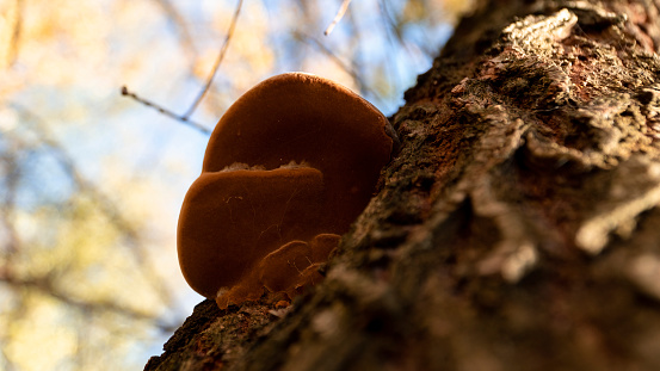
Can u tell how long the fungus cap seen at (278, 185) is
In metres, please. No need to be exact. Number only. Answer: 0.12
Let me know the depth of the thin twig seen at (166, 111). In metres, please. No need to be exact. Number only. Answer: 0.42
